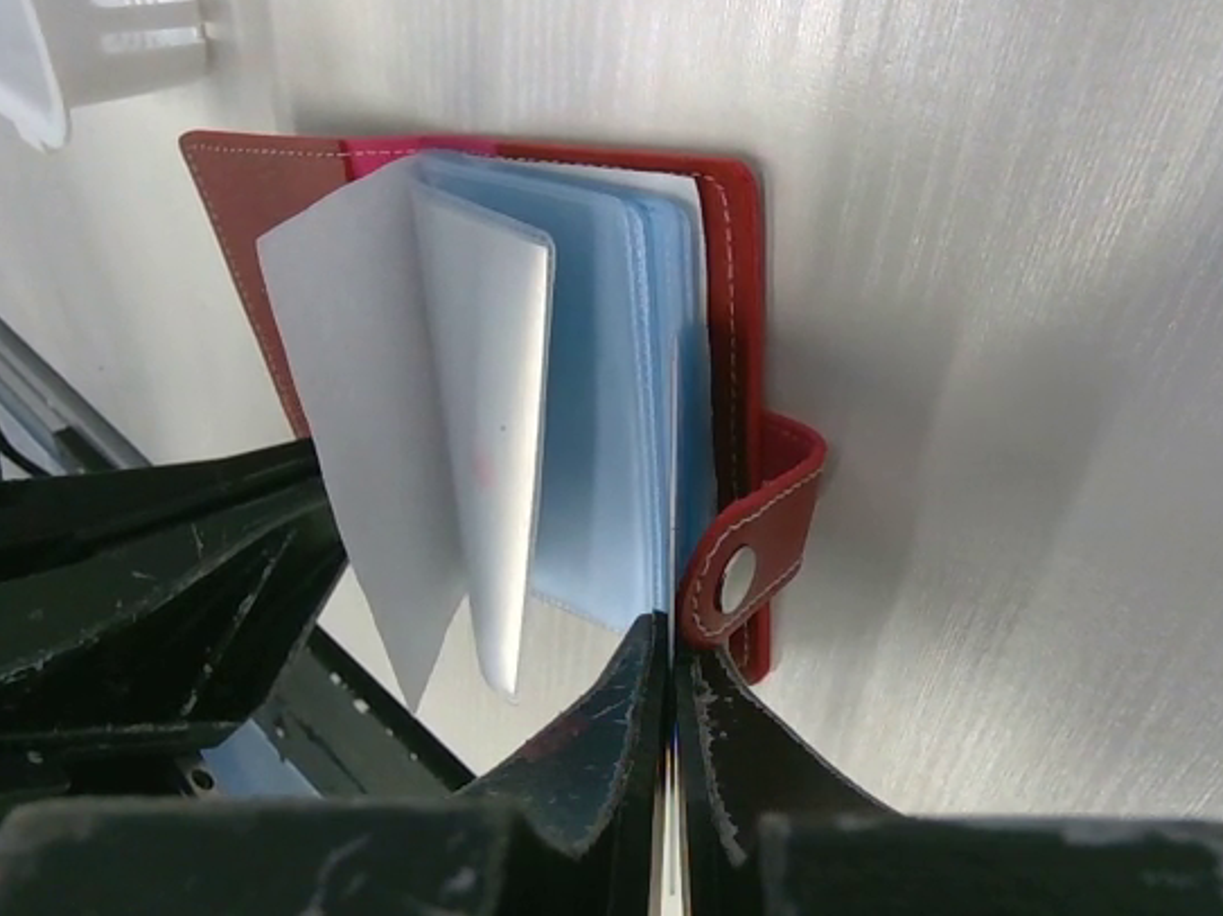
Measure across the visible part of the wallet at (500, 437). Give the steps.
Physical size ≈ 10.9 cm
Endpoints: (496, 678), (506, 141)
Size in pixels = √((506 − 496)² + (678 − 141)²) = 537 px
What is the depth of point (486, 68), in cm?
16.5
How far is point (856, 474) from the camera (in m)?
0.148
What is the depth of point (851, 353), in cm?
13.8
